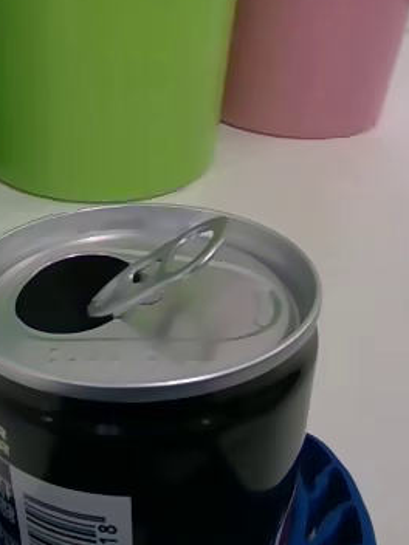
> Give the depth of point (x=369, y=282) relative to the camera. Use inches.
around 11.8 inches
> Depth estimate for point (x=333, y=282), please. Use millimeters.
around 297 millimeters
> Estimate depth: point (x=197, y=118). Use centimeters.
around 33.7 centimeters
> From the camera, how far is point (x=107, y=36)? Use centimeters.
around 27.8 centimeters
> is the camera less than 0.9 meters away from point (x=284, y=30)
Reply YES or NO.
YES
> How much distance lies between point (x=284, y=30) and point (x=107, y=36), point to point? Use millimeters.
around 149 millimeters
